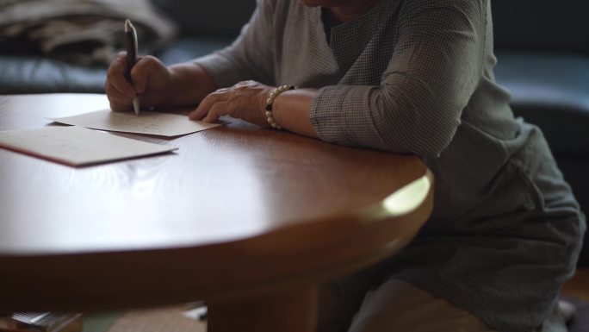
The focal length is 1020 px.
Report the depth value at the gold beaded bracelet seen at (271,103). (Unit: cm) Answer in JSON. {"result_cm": 139.6}
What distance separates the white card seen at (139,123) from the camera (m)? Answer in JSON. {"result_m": 1.451}
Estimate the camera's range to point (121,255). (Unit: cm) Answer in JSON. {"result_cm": 97.3}
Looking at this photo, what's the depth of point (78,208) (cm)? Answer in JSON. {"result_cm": 108.1}
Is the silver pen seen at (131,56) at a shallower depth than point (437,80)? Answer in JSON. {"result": false}
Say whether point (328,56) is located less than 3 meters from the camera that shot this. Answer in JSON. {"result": true}
